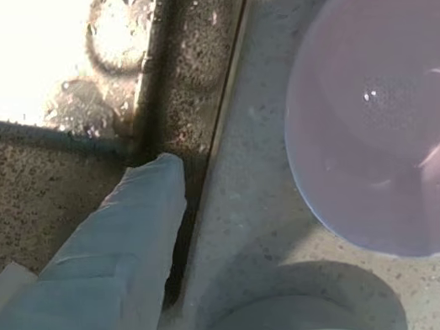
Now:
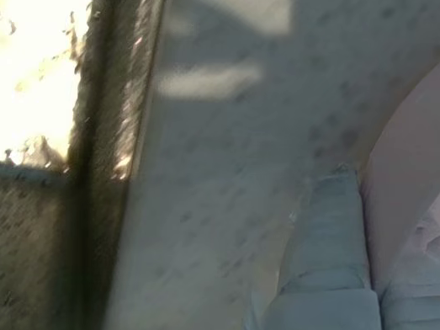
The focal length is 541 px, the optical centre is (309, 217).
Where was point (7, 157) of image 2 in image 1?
[86, 131]
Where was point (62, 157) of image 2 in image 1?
[128, 129]
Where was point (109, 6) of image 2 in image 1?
[165, 13]
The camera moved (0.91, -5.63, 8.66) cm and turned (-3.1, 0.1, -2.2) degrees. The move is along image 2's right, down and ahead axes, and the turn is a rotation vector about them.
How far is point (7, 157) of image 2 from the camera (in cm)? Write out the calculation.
Match in image 1: (86, 131)
Lens distortion: small
Corrected for the turn = (86, 131) rotated by (3.1, -0.1, 2.2) degrees = (87, 92)
Shift in x = 87 − 7 = 80 px
Pixels from centre = 87 − 309 = -222 px
Depth = (focal length × move right − pixels from centre × move ahead) / shift = (541 × 0.91 − (-222) × 8.66) / 80 = (492.31 − (-1922.52)) / 80 = 2414.83 / 80 = 30.2 cm
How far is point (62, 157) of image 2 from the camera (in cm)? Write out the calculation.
Match in image 1: (128, 129)
Lens distortion: small
Corrected for the turn = (128, 129) rotated by (3.1, -0.1, 2.2) degrees = (129, 92)
Shift in x = 129 − 62 = 67 px
Pixels from centre = 129 − 309 = -180 px
Depth = (focal length × move right − pixels from centre × move ahead) / shift = (541 × 0.91 − (-180) × 8.66) / 67 = (492.31 − (-1558.8)) / 67 = 2051.11 / 67 = 30.6 cm
